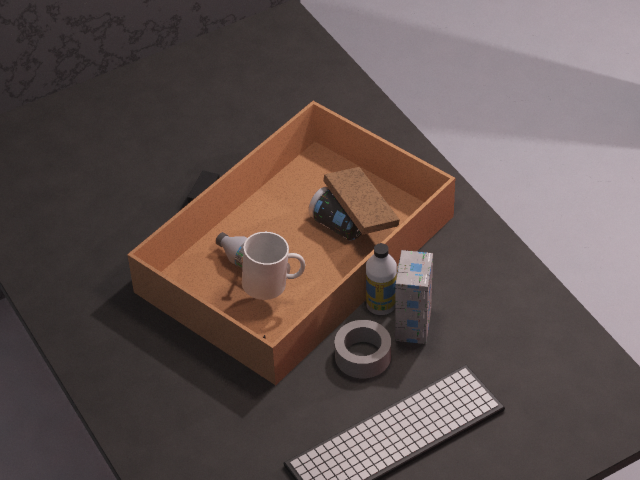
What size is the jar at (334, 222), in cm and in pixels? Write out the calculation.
Actual size ~ 12.2 cm
Edge pixels: (314, 195), (347, 239)
Apparent size = sqrt((347 - 314)**2 + (239 - 195)**2) = 55 px
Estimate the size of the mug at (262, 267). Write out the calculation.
Actual size ~ 13.1 cm
Edge pixels: (243, 287), (287, 243)
Apparent size = sqrt((287 - 243)**2 + (287 - 243)**2) = 62 px
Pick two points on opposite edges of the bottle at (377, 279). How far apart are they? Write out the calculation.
Actual size ~ 6.1 cm
Edge pixels: (366, 279), (396, 279)
Apparent size = 396 - 366 = 30 px
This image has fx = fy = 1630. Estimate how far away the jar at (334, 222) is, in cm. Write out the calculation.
Distance from the camera = focal length * actual size / apparent size = 1630 * 12.2 / 55 = 361.6 cm
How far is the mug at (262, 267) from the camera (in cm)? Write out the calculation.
Distance from the camera = focal length * actual size / apparent size = 1630 * 13.1 / 62 = 344.4 cm
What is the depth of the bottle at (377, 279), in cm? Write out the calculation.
Distance from the camera = focal length * actual size / apparent size = 1630 * 6.1 / 30 = 331.4 cm
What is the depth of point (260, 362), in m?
3.27
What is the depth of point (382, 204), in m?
3.48
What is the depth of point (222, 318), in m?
3.26
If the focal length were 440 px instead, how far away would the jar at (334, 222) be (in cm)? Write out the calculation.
Distance from the camera = focal length * actual size / apparent size = 440 * 12.2 / 55 = 97.6 cm
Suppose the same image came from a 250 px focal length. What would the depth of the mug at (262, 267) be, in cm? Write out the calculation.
Distance from the camera = focal length * actual size / apparent size = 250 * 13.1 / 62 = 52.8 cm
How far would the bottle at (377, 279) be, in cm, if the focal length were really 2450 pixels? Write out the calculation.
Distance from the camera = focal length * actual size / apparent size = 2450 * 6.1 / 30 = 498.2 cm
